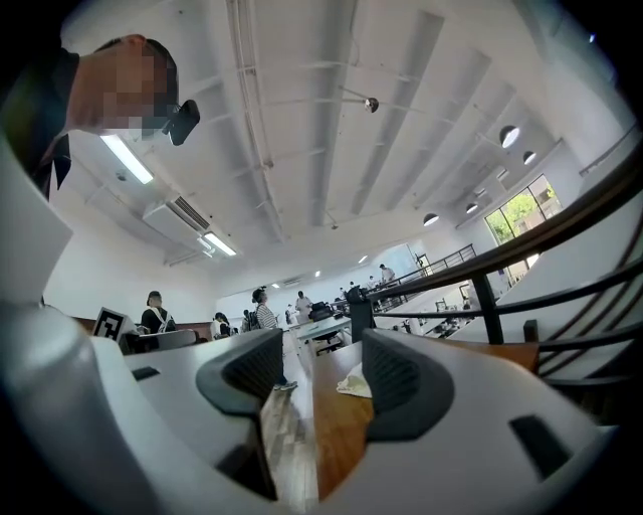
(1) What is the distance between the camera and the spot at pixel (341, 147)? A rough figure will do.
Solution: 2.5 m, roughly.
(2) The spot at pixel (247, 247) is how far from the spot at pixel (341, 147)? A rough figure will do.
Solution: Around 3.8 m.
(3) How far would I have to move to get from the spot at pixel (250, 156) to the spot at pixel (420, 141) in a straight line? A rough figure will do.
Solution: Roughly 3.7 m.
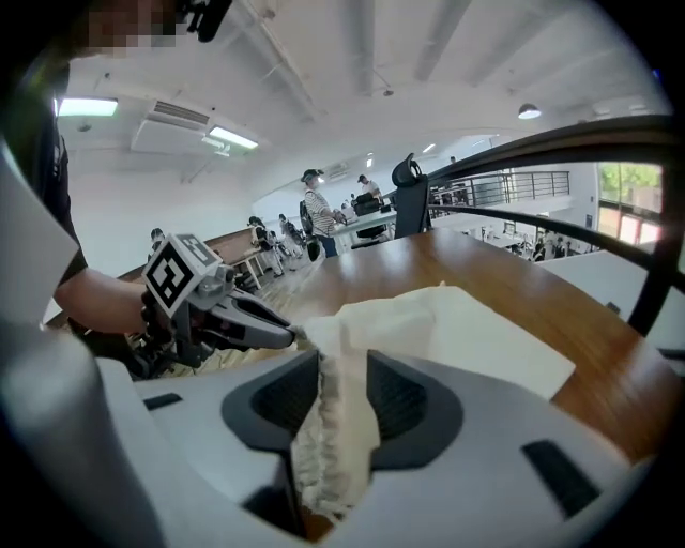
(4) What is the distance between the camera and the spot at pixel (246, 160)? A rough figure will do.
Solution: 3.5 m, roughly.
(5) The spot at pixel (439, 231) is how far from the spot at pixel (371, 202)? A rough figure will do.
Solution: Around 2.6 m.
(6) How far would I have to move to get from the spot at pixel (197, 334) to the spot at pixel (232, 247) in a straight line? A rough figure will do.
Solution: Roughly 4.2 m.
